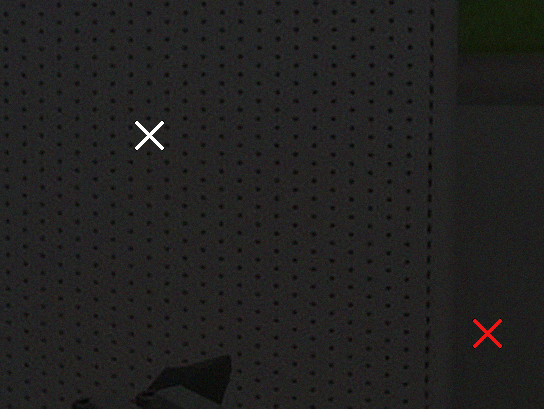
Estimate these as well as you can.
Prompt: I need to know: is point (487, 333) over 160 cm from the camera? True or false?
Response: false

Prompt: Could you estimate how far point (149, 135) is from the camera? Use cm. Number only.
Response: 64.5

